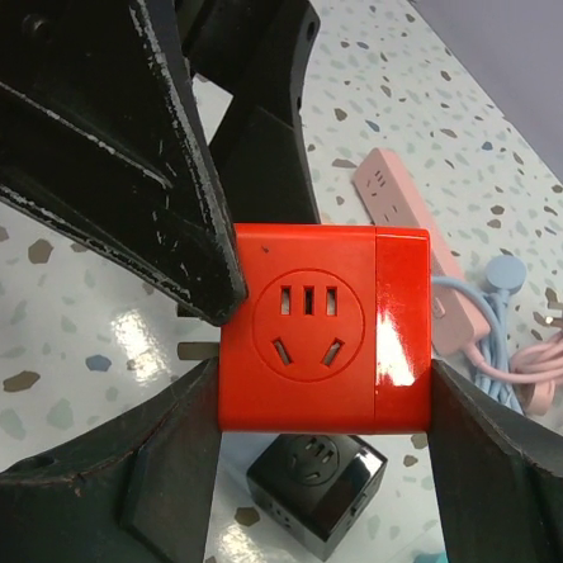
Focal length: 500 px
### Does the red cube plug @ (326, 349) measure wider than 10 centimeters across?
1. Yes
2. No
2

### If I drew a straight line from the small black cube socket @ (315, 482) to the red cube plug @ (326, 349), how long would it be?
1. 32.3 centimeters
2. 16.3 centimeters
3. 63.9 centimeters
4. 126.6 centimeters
2

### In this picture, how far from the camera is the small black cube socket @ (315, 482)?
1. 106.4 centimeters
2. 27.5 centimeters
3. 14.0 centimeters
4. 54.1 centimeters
2

